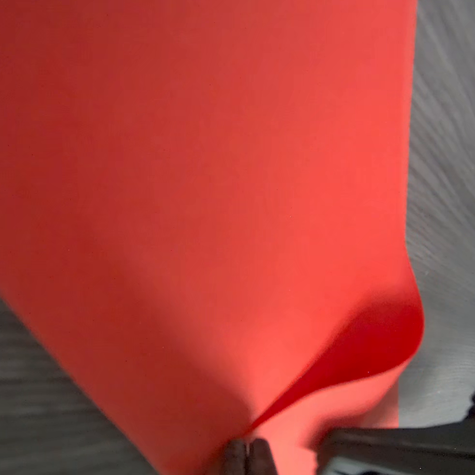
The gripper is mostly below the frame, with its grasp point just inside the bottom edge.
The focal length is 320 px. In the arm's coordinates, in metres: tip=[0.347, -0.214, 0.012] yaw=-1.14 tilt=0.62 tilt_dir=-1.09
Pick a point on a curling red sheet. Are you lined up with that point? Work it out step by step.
Curling red sheet: pixel (204, 332)
Where the gripper would land, going straight down: (232, 453)
Gap right in the picture ≈ -0.007 m
Gap up in the picture ≈ 0.044 m
Picture right, in the arm's axes = (cos(yaw), sin(yaw)) = (cos(-1.14), sin(-1.14)) = (0.418, -0.909)
Picture up, in the arm's axes = (-sin(yaw), cos(yaw)) = (0.909, 0.418)
Move = gap right × picture right + gap up × picture up = -0.007 × (0.418, -0.909) + 0.044 × (0.909, 0.418) = (0.037, 0.025) m
New position = tip + move = (0.347, -0.214) + (0.037, 0.025) = (0.384, -0.189) m
Length of the move = √(0.037² + 0.025²) = 0.045 m
Lined up (within 0.02 m)? 0.045 ≥ 0.02, so no
